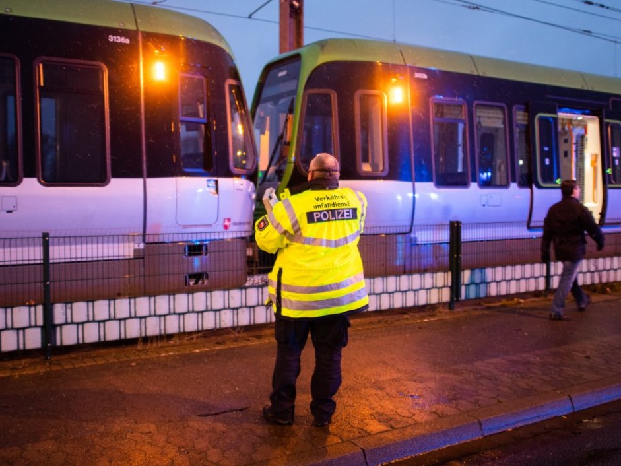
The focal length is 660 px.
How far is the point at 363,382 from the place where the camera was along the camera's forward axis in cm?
598

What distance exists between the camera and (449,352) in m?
7.14

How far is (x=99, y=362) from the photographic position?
661 centimetres

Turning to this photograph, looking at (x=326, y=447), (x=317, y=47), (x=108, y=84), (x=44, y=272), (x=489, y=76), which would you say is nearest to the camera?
(x=326, y=447)

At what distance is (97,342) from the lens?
726 centimetres

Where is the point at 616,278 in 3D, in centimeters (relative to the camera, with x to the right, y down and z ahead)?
(555, 82, 1215)

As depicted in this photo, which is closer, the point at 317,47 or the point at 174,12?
the point at 174,12

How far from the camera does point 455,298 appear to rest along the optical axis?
9.74 meters

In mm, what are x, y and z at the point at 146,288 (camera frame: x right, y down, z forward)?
(-1911, 641, 7672)

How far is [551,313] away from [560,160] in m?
5.32

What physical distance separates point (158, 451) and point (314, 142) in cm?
653

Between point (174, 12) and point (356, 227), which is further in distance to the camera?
point (174, 12)

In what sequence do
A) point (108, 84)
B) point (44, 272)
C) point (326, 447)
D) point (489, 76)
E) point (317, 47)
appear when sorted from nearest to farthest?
1. point (326, 447)
2. point (44, 272)
3. point (108, 84)
4. point (317, 47)
5. point (489, 76)

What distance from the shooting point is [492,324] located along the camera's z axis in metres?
8.72

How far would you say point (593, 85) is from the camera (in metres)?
14.0

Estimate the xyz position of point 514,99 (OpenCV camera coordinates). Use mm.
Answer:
(3800, -2491, 12452)

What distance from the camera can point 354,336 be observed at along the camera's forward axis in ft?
25.7

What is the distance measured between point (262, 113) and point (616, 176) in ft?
26.0

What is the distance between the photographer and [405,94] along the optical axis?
426 inches

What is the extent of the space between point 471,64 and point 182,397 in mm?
8706

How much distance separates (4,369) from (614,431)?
17.8ft

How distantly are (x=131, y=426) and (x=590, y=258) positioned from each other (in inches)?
399

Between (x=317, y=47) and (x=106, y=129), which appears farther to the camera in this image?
(x=317, y=47)
